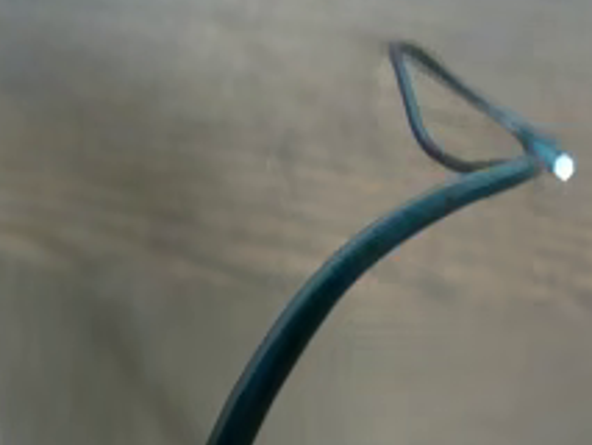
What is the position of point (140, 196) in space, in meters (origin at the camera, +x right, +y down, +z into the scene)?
(-0.074, -0.012, 0.425)

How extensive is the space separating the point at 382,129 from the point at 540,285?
0.110 metres

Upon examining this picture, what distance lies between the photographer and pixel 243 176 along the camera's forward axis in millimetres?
442

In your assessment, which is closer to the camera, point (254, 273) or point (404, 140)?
point (254, 273)

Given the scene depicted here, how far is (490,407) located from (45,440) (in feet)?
0.661

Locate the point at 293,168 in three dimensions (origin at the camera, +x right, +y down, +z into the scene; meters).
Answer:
(-0.003, -0.026, 0.451)

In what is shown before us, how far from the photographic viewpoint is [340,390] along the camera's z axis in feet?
1.343

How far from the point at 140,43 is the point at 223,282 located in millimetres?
135

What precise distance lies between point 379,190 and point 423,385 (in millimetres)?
99

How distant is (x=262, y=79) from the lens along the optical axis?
18.46 inches

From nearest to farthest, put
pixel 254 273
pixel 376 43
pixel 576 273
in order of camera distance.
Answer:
pixel 254 273, pixel 576 273, pixel 376 43

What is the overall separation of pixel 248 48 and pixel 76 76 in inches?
3.57

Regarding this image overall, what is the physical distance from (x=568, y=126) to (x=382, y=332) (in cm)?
16.3

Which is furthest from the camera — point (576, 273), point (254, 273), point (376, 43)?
point (376, 43)

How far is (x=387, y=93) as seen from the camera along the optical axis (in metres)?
0.483

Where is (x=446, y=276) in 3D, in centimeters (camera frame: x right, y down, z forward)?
(7.1, 2.7, 44.6)

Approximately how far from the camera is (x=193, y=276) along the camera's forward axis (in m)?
0.415

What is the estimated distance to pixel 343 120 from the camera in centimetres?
47.0

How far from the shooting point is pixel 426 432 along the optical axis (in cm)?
41.1

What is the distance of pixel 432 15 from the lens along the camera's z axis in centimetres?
51.2

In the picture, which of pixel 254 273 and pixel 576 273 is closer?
pixel 254 273

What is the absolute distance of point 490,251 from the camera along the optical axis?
18.02 inches
